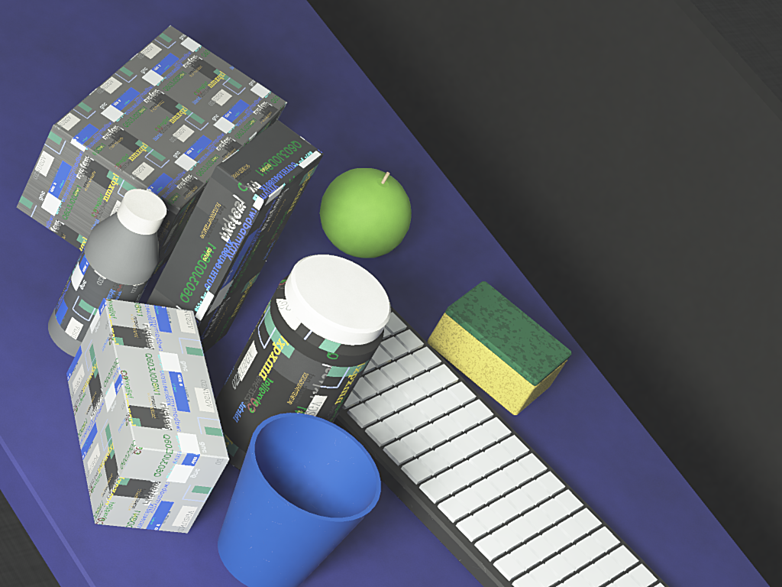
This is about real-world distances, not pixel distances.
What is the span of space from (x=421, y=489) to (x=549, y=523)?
9.9cm

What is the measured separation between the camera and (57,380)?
5.525 ft

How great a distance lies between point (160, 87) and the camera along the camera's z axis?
1.826 metres

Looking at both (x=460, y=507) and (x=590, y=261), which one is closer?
(x=460, y=507)

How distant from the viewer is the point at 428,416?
1793 millimetres

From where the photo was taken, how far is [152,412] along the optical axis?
1587 mm

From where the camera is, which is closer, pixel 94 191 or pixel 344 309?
pixel 344 309

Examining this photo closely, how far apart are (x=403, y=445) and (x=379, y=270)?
20.4 centimetres

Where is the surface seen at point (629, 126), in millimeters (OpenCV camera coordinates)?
(213, -149, 2217)

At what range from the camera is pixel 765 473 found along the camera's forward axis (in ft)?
7.069

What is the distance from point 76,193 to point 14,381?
0.165m

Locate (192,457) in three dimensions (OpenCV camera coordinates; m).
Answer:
(-0.126, 0.104, 1.578)

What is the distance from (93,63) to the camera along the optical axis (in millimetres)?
1954

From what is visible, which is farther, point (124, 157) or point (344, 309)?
point (124, 157)

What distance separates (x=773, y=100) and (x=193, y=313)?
0.656 meters

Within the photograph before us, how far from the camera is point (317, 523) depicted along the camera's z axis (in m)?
1.563

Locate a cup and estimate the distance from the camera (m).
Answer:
(308, 481), 1.648 m

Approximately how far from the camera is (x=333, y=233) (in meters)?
1.889
